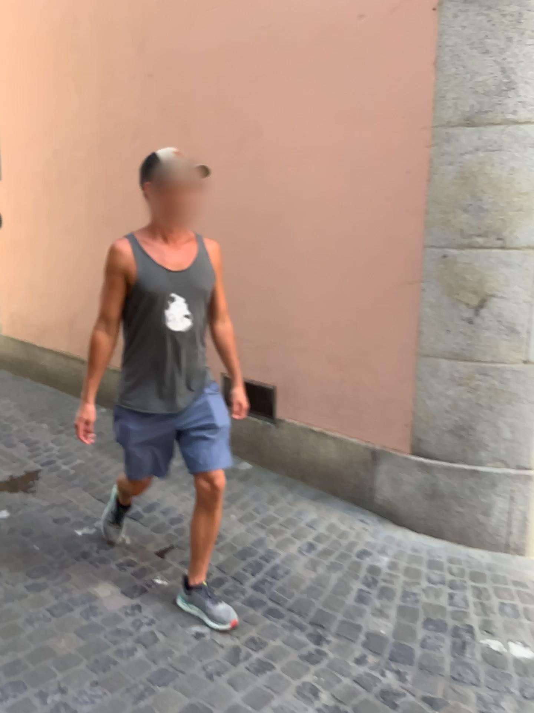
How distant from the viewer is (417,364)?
2879 millimetres

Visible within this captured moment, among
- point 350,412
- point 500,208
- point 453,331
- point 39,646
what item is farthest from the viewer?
point 350,412

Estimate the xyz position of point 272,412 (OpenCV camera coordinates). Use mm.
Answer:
(26, 344, 3568)

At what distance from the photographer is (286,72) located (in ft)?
10.2

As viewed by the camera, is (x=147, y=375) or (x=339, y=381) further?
(x=339, y=381)

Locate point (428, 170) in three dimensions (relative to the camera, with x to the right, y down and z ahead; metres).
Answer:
(0.71, -0.82, 2.67)

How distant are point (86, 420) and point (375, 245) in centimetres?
158

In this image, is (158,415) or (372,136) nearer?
(158,415)

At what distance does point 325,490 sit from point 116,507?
1.15 metres

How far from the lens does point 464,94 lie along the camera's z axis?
8.30 feet

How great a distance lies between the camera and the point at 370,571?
8.85 feet

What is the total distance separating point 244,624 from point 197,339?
1141 mm

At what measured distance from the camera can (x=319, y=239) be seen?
3.13 meters

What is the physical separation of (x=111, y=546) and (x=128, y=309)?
4.22 ft

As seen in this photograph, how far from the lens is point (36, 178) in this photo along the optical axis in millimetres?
4879

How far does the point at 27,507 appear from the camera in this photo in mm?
3303

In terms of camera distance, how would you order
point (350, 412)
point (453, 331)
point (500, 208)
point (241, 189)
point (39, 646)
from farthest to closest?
point (241, 189) → point (350, 412) → point (453, 331) → point (500, 208) → point (39, 646)

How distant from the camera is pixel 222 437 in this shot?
2.42 meters

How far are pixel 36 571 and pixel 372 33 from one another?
2.87 m

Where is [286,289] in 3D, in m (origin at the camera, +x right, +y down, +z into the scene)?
(0.10, -0.36, 3.34)

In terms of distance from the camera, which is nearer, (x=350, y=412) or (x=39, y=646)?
(x=39, y=646)

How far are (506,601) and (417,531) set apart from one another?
571 mm

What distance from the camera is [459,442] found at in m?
2.85
